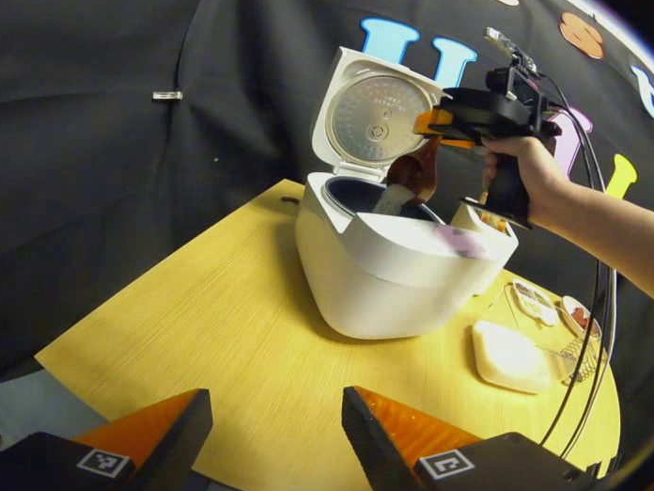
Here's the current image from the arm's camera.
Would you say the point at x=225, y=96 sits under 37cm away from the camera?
no
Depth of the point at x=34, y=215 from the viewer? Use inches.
16.9in, roughly.
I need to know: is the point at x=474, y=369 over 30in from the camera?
no
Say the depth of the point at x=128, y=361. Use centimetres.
Roughly 24.8cm from the viewpoint.
